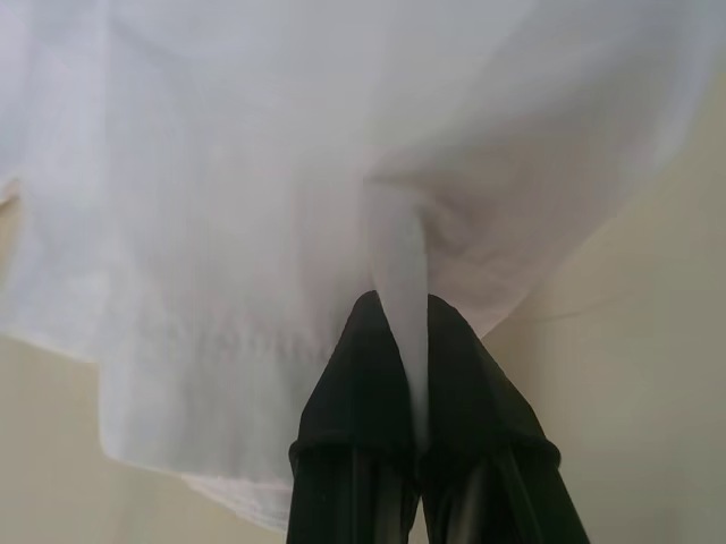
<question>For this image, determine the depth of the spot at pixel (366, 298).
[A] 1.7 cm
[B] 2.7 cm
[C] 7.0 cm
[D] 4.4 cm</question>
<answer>C</answer>
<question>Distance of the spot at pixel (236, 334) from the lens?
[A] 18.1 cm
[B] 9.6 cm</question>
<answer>B</answer>
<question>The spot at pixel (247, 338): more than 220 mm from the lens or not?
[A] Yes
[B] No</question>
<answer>B</answer>
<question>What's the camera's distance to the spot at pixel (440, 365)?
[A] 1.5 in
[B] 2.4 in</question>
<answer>B</answer>
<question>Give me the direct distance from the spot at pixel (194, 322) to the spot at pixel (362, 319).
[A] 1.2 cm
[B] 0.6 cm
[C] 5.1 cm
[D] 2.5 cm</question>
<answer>C</answer>
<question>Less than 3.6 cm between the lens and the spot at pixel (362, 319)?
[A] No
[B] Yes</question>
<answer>A</answer>
